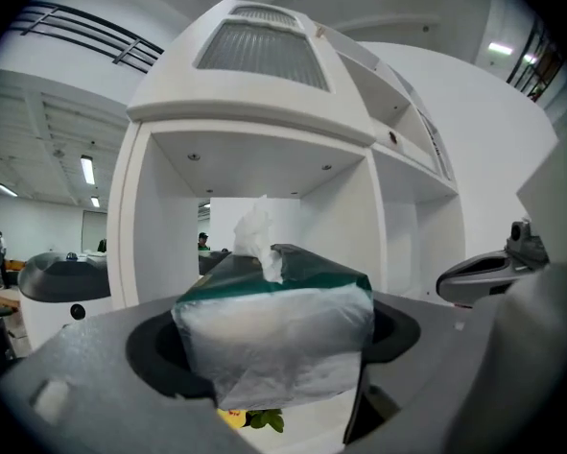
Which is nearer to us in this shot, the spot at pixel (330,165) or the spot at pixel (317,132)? spot at pixel (317,132)
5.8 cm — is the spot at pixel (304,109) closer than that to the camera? No.
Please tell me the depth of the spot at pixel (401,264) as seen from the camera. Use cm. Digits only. 67
